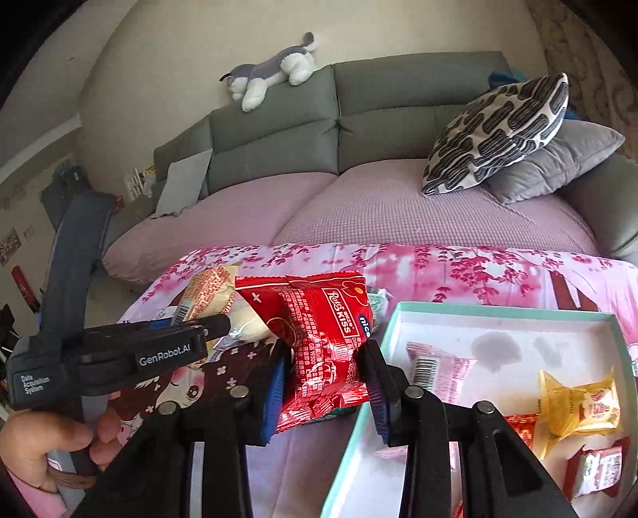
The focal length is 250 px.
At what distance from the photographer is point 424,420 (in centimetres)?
6.1

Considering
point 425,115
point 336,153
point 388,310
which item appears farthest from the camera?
point 336,153

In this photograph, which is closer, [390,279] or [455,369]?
[455,369]

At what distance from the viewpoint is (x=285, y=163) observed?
96.4 centimetres

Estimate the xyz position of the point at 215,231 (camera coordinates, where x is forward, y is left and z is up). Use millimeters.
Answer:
(673, 322, 149)

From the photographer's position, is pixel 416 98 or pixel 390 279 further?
pixel 416 98

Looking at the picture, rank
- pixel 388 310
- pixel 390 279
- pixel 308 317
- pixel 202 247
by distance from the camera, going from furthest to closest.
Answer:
pixel 202 247 → pixel 390 279 → pixel 388 310 → pixel 308 317

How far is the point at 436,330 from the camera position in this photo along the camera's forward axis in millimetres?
237

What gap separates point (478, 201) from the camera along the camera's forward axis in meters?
0.393

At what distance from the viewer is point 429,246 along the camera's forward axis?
35.2 centimetres

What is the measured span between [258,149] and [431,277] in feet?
3.407

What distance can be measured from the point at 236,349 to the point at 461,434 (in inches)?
10.94

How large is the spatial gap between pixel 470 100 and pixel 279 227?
0.849m

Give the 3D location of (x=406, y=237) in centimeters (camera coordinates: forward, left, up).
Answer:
(40.3, -14.3, 7.6)

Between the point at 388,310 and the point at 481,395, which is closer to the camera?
the point at 481,395

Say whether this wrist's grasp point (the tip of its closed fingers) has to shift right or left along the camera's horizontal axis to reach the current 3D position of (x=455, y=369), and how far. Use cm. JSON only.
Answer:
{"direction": "right", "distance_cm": 10.2}

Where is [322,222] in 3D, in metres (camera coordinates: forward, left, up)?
(0.506, 0.002, 0.125)

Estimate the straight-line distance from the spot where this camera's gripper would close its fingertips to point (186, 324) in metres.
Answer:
0.086

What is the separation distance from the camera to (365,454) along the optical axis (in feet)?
0.538

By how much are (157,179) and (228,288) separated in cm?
202.2

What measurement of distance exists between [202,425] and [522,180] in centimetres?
56.1

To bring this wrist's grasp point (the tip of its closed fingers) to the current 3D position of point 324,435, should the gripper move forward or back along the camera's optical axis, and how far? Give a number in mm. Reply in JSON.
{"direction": "forward", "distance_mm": 57}

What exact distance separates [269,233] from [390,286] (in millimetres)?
386

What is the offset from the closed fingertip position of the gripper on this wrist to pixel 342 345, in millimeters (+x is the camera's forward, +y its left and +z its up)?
(-26, -7, 9)

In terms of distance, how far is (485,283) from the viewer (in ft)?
0.858

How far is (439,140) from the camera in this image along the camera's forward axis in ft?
1.528

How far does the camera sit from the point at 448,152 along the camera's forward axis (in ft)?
1.351
